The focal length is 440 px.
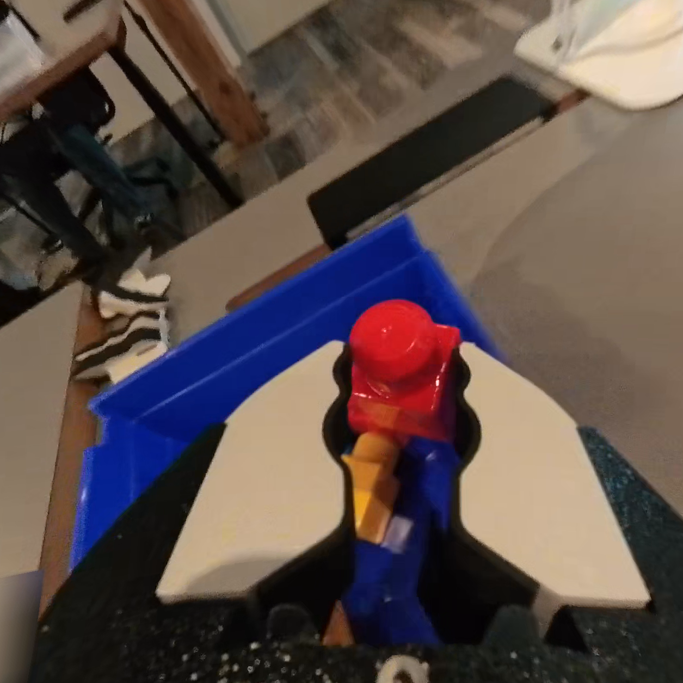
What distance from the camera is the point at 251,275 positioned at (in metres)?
0.475

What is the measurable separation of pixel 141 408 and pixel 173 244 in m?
2.016

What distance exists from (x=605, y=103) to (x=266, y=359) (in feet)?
1.207

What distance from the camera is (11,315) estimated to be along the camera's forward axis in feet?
7.231

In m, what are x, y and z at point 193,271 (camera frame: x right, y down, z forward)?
(-0.161, -0.074, 0.533)

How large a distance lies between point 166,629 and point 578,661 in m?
0.052

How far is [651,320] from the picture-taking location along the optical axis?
0.807 ft

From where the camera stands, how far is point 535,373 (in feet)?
0.862

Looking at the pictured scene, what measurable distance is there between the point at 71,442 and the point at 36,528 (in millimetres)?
80

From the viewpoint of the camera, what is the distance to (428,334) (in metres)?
0.128

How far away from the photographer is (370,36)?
2.619 m

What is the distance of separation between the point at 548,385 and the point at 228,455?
224mm

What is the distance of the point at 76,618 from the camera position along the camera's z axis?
0.201 feet

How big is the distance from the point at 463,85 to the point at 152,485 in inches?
21.66

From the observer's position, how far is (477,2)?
89.09 inches

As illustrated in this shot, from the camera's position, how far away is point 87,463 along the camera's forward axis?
0.802 feet

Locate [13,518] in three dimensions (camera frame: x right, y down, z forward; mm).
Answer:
(-250, 141, 367)

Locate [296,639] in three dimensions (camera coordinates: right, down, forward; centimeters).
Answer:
(-0.5, 3.9, 5.5)
